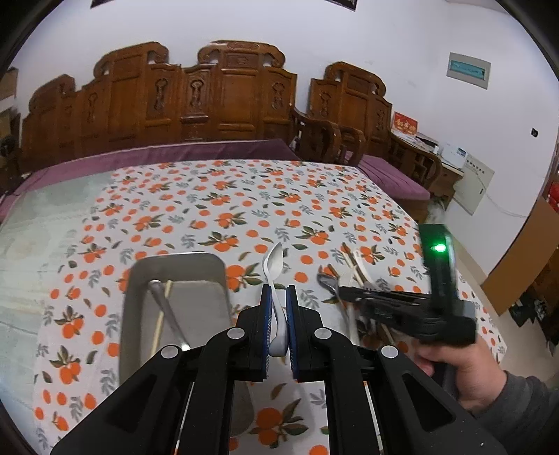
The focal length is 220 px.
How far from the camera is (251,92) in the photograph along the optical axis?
1.047m

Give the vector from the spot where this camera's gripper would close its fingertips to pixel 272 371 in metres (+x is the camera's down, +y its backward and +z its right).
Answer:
(0.115, -0.078, -0.007)

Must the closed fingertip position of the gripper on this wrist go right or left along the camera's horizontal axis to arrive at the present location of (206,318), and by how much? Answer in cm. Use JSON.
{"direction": "left", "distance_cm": 9.0}

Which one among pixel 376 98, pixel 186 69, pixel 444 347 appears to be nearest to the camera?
pixel 444 347

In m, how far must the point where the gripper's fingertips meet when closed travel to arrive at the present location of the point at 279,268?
0.033

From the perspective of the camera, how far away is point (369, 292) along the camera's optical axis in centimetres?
24.6

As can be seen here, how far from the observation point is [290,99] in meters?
1.125

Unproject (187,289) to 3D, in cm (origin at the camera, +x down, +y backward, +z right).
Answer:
(7.0, -26.8, -12.5)

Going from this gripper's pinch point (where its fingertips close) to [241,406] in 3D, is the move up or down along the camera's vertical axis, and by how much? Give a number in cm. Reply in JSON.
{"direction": "down", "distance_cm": 14.0}

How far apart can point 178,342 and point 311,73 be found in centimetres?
150.9

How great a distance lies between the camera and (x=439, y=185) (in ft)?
4.181

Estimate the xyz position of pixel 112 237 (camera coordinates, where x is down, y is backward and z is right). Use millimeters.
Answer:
(-1, -310, -308)

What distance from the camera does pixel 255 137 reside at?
3.858ft

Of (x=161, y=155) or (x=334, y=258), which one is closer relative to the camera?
(x=334, y=258)

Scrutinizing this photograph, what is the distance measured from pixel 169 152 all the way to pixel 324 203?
33.54 inches

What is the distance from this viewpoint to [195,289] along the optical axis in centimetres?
27.1

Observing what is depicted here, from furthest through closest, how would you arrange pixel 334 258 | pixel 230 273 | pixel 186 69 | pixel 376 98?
pixel 376 98 > pixel 186 69 > pixel 334 258 > pixel 230 273

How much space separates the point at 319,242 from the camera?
39.2cm

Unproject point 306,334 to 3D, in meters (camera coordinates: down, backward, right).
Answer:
(0.039, -0.081, 0.011)

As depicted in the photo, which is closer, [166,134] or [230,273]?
[230,273]

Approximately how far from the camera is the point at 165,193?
0.440m

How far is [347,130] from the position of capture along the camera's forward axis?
0.843 m

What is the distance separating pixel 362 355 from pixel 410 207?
122.5 cm

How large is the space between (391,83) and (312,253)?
66.45 inches

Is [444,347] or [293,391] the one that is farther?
[293,391]

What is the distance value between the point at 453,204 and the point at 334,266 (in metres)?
1.781

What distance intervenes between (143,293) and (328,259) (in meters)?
0.294
